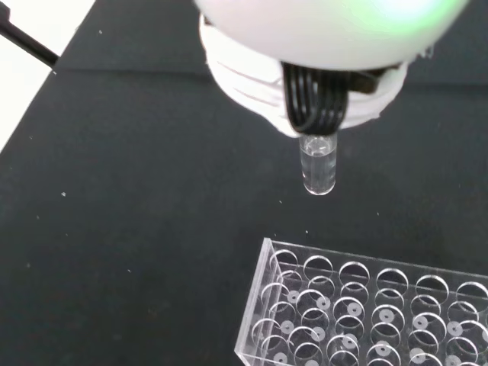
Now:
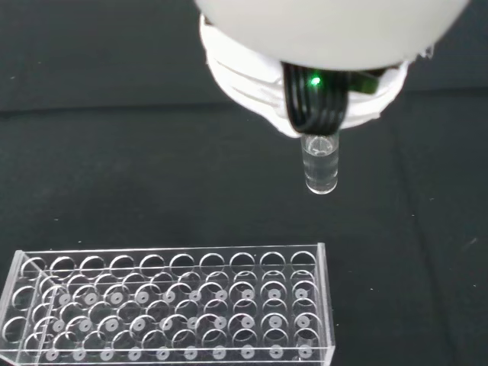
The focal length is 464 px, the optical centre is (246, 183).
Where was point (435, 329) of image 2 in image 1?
out of view
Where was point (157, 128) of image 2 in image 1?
[396, 111]
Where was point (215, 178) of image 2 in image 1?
[474, 181]
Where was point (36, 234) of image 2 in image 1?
[259, 215]
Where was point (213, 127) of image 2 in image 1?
[468, 117]
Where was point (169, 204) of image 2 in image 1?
[414, 206]
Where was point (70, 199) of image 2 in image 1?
[295, 182]
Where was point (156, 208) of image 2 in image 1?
[397, 208]
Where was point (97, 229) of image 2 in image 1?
[326, 221]
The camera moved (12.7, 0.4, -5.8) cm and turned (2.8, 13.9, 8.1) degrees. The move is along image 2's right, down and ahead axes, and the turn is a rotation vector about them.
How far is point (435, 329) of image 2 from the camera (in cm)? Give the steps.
Match in image 1: out of view, so can't triangulate
Depth by eye ≈ 40.2 cm
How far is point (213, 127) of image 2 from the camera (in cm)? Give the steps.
Match in image 1: (468, 117)
Lens distortion: small
With the camera's turn undone = (468, 117) rotated by (-2.8, -13.9, -8.1) degrees = (332, 124)
Parallax in x = 332 - 213 = 119 px
Pixels from centre = 332 - 246 = 86 px
Depth = (focal length × move right - pixels from centre × move ahead) / parallax = (464 × 12.7 - 86 × (-5.8)) / 119 = (5892.8 - (-498.8)) / 119 = 6391.6 / 119 = 53.7 cm
